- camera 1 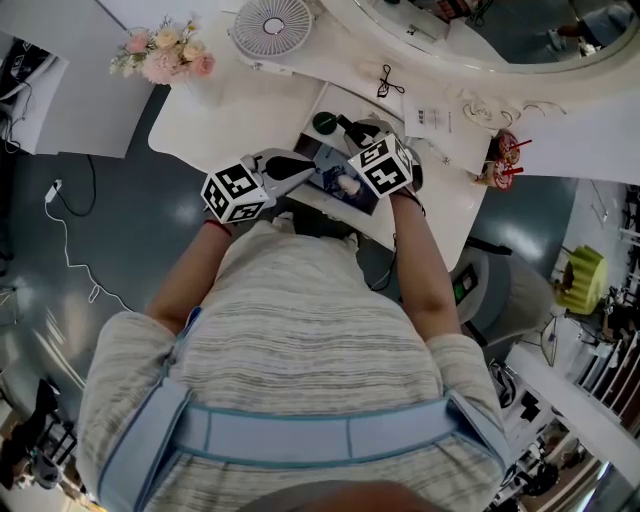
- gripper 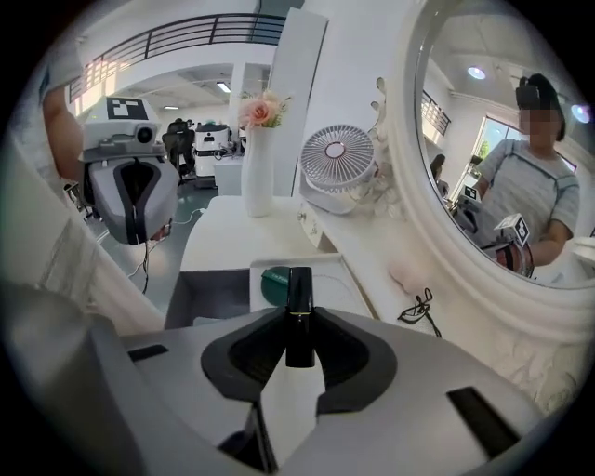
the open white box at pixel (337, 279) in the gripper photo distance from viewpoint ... 19 centimetres.
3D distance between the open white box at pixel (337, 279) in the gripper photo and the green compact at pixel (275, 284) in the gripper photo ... 9 centimetres.
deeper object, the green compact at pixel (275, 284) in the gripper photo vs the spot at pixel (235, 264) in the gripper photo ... The spot at pixel (235, 264) in the gripper photo.
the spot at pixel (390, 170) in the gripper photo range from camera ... 23 centimetres.
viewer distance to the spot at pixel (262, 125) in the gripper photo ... 25 centimetres.
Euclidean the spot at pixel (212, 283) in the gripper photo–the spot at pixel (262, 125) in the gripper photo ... 33 centimetres.
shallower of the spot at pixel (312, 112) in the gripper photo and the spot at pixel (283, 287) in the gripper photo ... The spot at pixel (283, 287) in the gripper photo.
